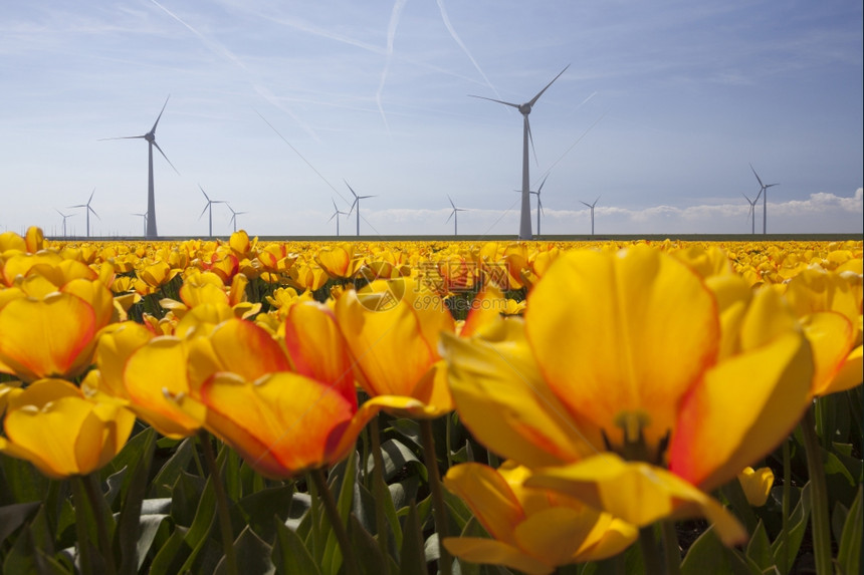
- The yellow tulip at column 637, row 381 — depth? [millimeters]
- ~237 mm
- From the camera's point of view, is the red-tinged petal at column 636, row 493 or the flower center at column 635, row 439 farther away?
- the flower center
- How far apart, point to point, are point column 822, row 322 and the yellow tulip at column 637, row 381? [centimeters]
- ~7 cm
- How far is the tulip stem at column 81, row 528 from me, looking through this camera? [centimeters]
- ~39 cm
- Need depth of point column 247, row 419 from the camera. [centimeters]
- ~27 cm
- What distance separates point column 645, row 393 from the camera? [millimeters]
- ~237 mm
